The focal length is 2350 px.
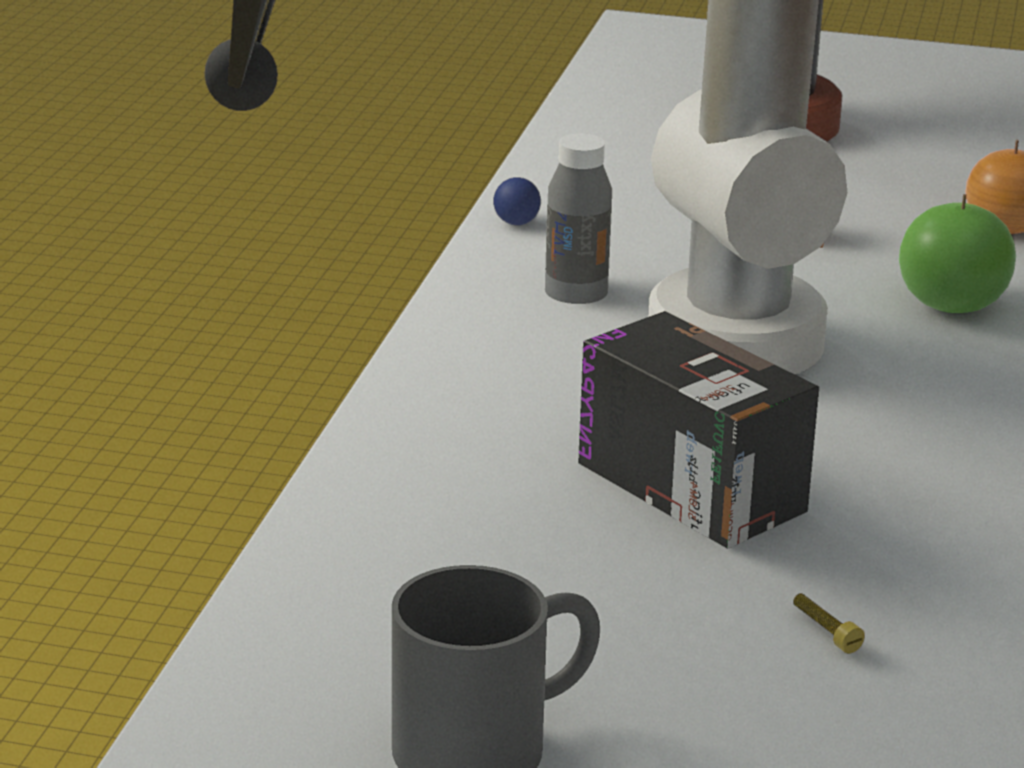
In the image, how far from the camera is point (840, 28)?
167.55 inches

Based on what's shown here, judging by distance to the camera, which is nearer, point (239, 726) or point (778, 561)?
point (239, 726)

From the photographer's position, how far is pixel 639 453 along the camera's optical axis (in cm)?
132.6

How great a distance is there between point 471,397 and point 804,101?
10.68 inches

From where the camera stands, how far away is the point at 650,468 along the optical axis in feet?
4.338

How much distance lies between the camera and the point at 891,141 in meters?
1.845

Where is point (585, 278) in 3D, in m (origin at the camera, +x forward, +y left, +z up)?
(1.559, -0.049, 0.070)

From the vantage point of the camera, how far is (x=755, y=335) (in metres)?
1.453

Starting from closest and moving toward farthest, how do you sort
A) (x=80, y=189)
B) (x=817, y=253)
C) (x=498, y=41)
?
(x=817, y=253), (x=80, y=189), (x=498, y=41)

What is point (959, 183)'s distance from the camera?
69.73 inches

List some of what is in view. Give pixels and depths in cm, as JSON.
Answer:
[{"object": "ball", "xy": [517, 201], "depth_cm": 166.0}, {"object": "mug", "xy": [477, 683], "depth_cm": 106.3}]

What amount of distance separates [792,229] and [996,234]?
0.175 metres

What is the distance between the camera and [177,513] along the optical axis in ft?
8.780

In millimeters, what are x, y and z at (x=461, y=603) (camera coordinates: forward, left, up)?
(1124, 24, -105)

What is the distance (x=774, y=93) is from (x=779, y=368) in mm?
190

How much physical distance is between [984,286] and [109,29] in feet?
9.439

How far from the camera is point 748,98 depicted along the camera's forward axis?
1.405 metres
